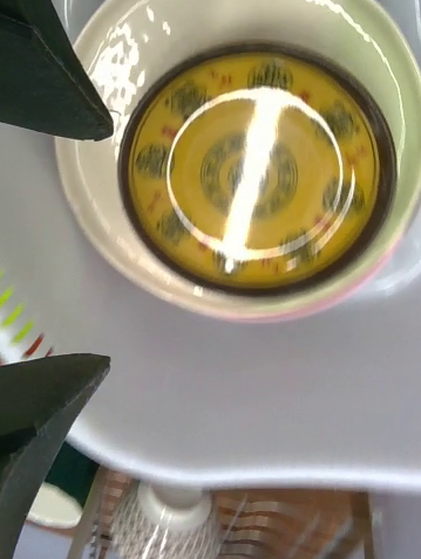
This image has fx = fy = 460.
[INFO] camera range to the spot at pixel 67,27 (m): 0.274
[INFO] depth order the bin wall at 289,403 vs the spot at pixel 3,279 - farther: bin wall at 289,403
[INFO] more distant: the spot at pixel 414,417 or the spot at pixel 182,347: spot at pixel 182,347
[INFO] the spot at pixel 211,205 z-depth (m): 0.270
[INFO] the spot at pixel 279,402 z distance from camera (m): 0.312
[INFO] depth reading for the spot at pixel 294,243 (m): 0.276
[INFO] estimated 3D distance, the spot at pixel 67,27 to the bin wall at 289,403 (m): 0.281
